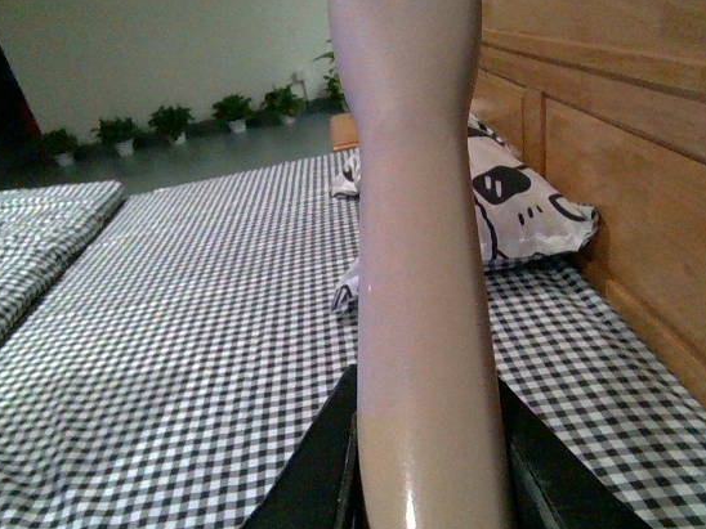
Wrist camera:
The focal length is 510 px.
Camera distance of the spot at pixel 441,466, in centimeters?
The camera sees the spot at pixel 441,466 at a depth of 7.4 centimeters.
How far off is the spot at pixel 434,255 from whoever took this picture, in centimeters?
From the lens, the spot at pixel 434,255 is about 9.1 centimeters away.
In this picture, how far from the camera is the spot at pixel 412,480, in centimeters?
The camera sees the spot at pixel 412,480 at a depth of 7.4 centimeters.
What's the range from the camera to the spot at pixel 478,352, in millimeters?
The range from the camera to the spot at pixel 478,352 is 84 millimeters.
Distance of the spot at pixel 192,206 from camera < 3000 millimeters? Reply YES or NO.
YES
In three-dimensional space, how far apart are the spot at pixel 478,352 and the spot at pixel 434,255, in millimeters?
The distance separating the spot at pixel 478,352 and the spot at pixel 434,255 is roughly 19 millimeters.
